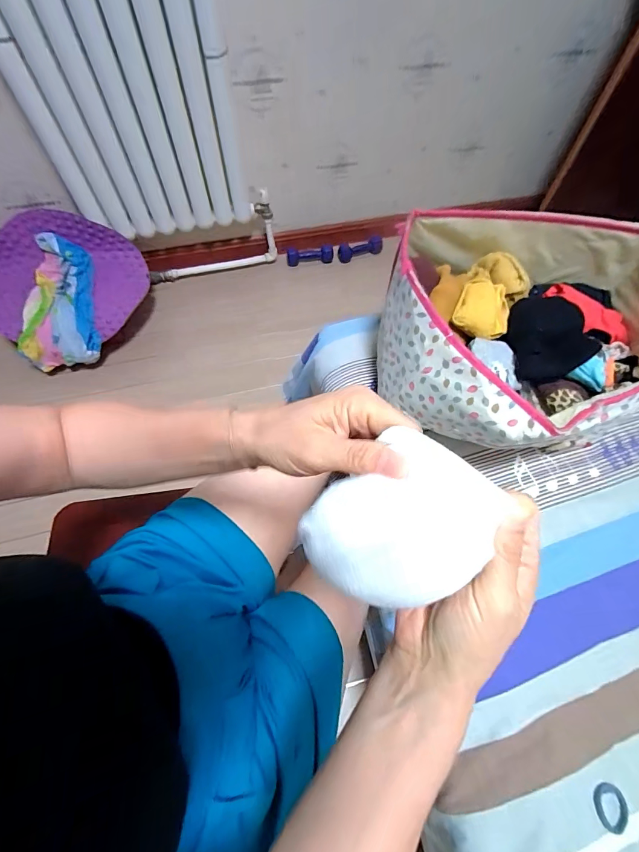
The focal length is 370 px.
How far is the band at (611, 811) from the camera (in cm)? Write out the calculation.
Edges: (601, 782), (621, 833)
Physical size ≈ 6.1 cm
Apparent size = sqrt((621 - 601)^2 + (833 - 782)^2) = 55 px
Depth = focal length * physical size / apparent size = 370 * 6.1 / 55 = 41.0 cm
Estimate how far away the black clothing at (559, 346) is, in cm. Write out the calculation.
Edges: (506, 341), (600, 342)
Physical size ≈ 13.6 cm
Apparent size = sqrt((600 - 506)^2 + (342 - 341)^2) = 94 px
Depth = focal length * physical size / apparent size = 370 * 13.6 / 94 = 53.5 cm
